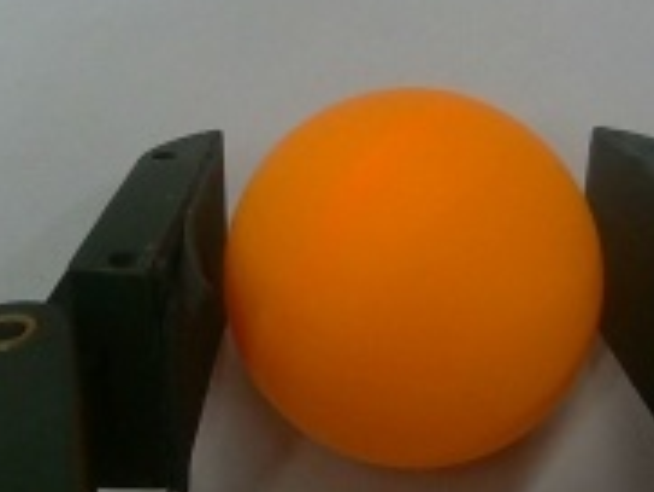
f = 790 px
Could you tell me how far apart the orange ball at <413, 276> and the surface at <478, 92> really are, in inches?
2.1
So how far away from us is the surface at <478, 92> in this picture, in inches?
4.8
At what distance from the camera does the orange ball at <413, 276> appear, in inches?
3.0
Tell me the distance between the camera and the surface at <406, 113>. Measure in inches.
3.4
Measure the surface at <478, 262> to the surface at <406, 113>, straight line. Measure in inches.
0.7
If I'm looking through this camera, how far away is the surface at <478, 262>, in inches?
3.1
